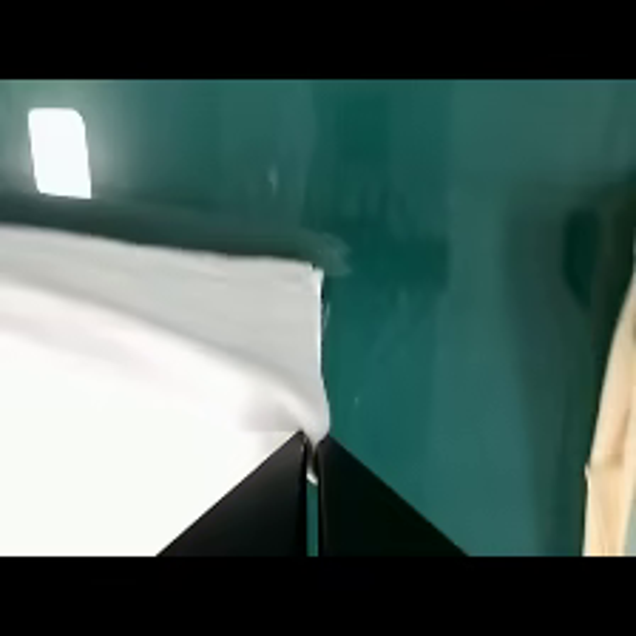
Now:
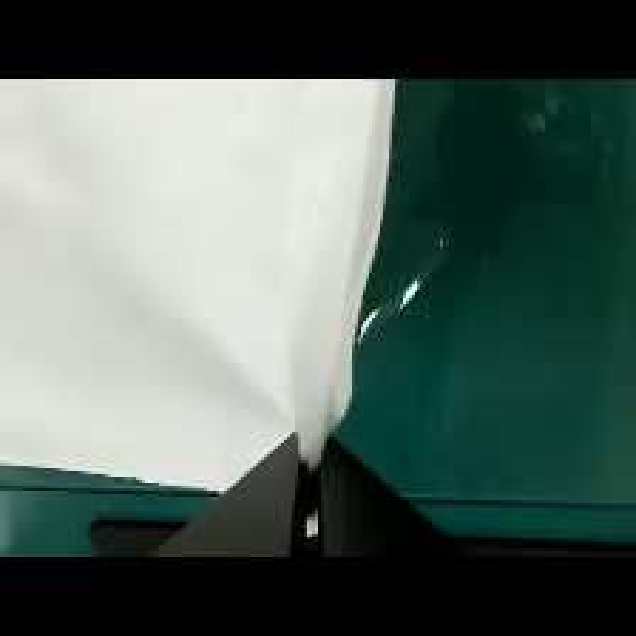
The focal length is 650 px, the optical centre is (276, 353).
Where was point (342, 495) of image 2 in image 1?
on the gripper
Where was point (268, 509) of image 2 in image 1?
on the gripper
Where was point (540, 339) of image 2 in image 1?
out of view
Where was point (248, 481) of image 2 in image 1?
on the gripper
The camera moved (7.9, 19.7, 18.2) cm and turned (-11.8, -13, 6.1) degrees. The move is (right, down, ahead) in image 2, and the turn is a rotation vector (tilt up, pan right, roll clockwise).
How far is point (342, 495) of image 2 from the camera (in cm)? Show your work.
In image 1: it moves with the camera, so can't triangulate
Depth: about 12.6 cm
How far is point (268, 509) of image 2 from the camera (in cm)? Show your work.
In image 1: it moves with the camera, so can't triangulate
Depth: about 12.0 cm
